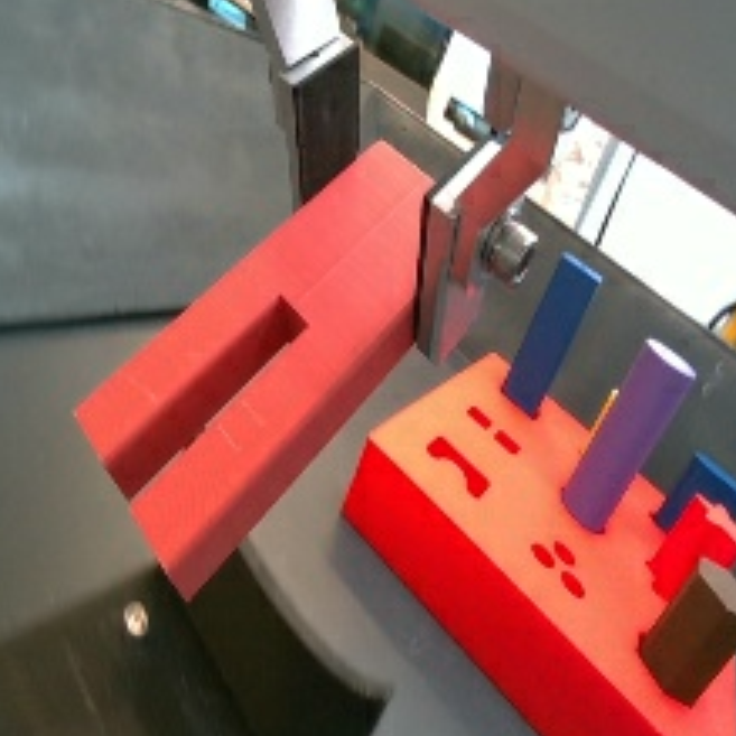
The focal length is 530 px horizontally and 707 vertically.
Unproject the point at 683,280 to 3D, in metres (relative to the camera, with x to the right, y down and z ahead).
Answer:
(0.404, -0.084, 0.674)

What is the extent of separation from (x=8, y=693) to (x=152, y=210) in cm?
28.9

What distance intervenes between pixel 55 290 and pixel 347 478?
0.22 meters

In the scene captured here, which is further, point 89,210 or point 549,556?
point 89,210

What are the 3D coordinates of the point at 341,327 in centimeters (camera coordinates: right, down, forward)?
(-0.6, -0.7, 12.1)

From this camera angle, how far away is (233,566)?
0.22m

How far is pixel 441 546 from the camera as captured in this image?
30.9 centimetres

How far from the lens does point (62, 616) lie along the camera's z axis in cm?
21.7

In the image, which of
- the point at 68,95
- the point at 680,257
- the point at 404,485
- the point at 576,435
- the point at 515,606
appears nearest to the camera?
the point at 515,606

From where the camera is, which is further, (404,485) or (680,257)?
(680,257)

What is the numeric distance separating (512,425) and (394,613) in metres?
0.17

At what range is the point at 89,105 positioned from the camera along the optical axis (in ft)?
1.25

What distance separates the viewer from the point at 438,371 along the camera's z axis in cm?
55.3

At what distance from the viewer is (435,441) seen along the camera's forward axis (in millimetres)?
358

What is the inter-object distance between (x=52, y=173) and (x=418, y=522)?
0.994 ft

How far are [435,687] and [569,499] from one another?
14.4cm

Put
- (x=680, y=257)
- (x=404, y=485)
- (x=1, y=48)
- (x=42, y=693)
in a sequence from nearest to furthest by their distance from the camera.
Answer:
(x=42, y=693), (x=404, y=485), (x=1, y=48), (x=680, y=257)

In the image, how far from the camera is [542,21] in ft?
0.21

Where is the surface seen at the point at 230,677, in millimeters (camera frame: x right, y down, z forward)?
(-60, 100, 225)

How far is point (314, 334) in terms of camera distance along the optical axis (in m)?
0.12

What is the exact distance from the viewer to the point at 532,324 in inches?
17.14

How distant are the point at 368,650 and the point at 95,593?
0.14 metres

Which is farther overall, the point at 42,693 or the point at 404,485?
the point at 404,485
